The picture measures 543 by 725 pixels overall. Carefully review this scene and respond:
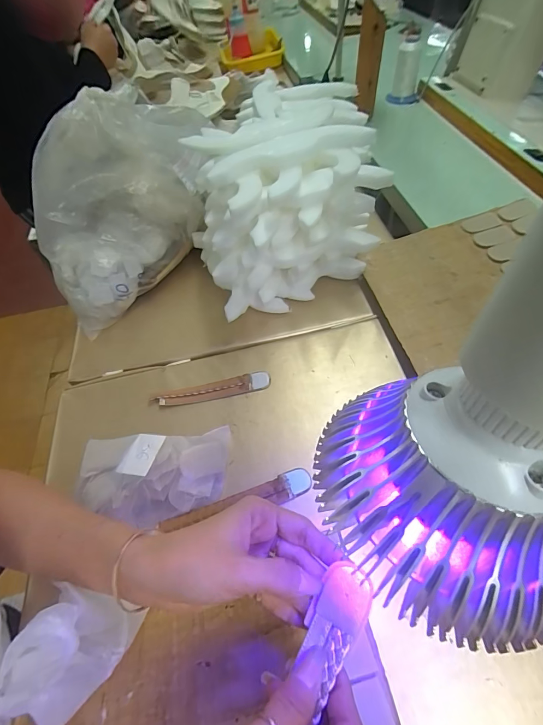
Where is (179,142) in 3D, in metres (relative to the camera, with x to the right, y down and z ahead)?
(-0.115, -0.275, 0.439)

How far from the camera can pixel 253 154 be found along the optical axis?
42.2 centimetres

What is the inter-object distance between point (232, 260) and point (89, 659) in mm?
414

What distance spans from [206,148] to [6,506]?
1.424 ft

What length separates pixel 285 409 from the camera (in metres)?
0.419

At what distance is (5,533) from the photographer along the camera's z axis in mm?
281

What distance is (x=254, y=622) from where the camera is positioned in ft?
0.975

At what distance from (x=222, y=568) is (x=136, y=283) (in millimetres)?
426

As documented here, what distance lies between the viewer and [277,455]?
1.256 feet

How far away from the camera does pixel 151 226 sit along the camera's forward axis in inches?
20.16

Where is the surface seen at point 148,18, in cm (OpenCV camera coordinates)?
(-42.0, -117.0, 119.6)

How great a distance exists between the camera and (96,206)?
1.585ft

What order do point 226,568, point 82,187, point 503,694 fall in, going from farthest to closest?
point 82,187, point 503,694, point 226,568

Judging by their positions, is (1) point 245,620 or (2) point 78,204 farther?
(2) point 78,204

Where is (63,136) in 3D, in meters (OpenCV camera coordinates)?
(-0.248, -0.269, 0.418)

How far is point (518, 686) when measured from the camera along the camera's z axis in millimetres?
270

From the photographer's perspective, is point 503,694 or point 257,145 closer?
point 503,694

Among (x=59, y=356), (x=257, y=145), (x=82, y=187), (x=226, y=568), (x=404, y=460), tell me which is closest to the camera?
(x=404, y=460)

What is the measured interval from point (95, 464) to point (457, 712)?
378 mm

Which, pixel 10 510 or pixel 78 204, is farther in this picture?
pixel 78 204

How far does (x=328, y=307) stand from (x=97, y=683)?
459mm

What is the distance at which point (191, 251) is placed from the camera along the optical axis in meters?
0.578

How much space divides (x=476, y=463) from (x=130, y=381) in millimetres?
443
